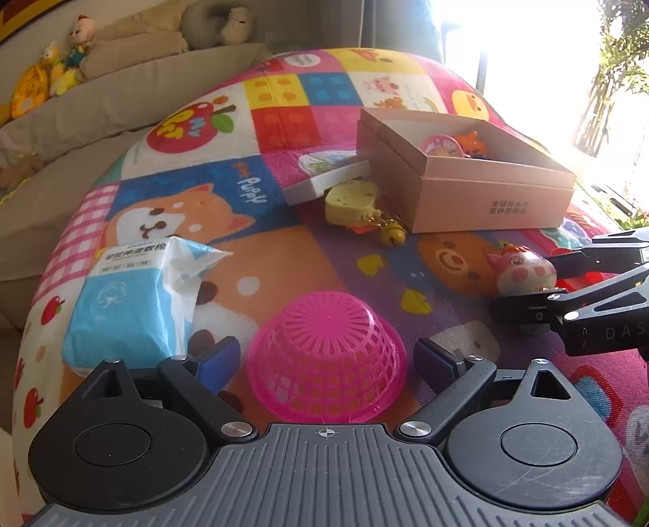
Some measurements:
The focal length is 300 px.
What distance separates the point at (321, 80) from the upturned pink basket seen at (326, 357) (millimeters)? Spell it out.

Five hundred twenty-nine millimetres.

the point at (473, 209) further than 180 millimetres from cam
(Y/N)

Y.

Where along the depth axis is the upturned pink basket seen at (326, 357), counting from the camera (millimeters)? Spell it out.

One hundred fourteen millimetres.

please estimate depth for the point at (532, 74)
I need it in millimeters. Spell it out.

One thousand six hundred twenty-three millimetres.

Could you work out the distance between the point at (429, 189) and the point at (395, 407) (millimeters)? Spell it out.

One hundred sixty-four millimetres.

What distance separates the point at (321, 80) from the camera (millimeters)? Spell it out.

Four hundred eighty-three millimetres.

From where this photo was taken, how far away is the point at (429, 189) (millimeters)? Spell it out.

Two hundred twenty-two millimetres.

Let me know the depth of the point at (235, 65). I need it in millimeters. Spell it out.

Nine hundred forty-one millimetres.

